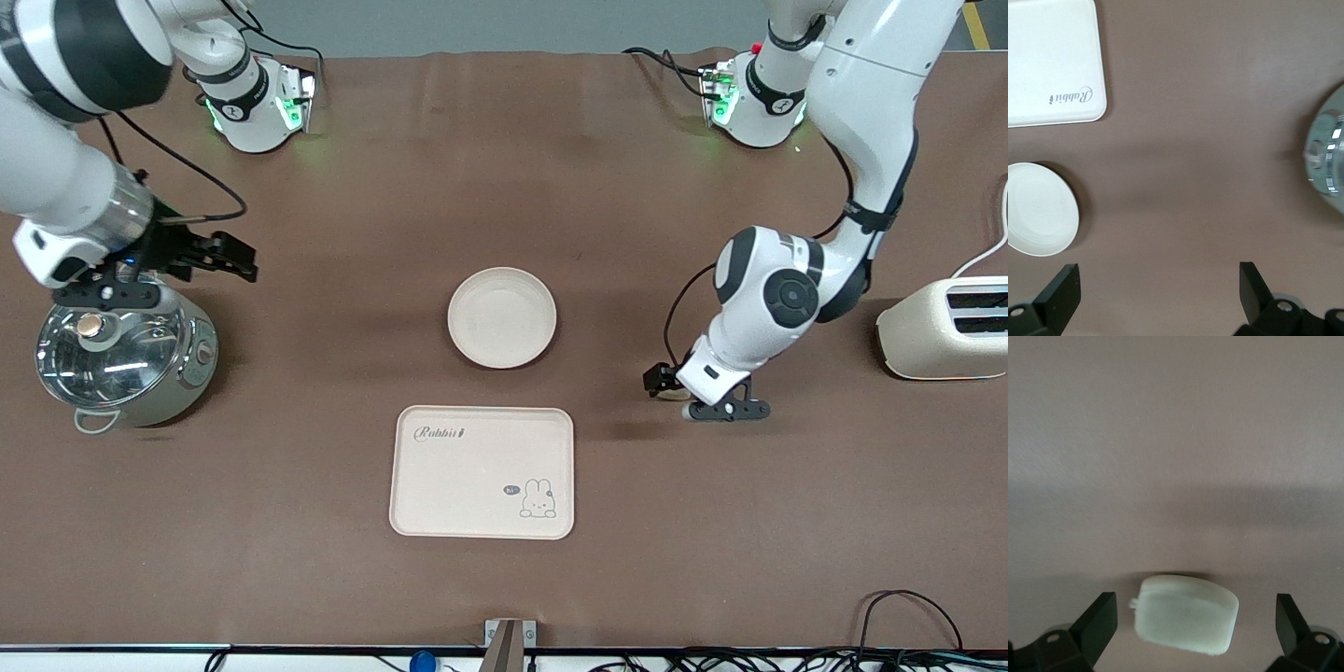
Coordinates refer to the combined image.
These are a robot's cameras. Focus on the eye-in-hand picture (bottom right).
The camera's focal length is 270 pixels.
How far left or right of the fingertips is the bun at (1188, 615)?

left: 6 mm

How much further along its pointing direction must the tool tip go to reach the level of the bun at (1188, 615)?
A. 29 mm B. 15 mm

B. 15 mm

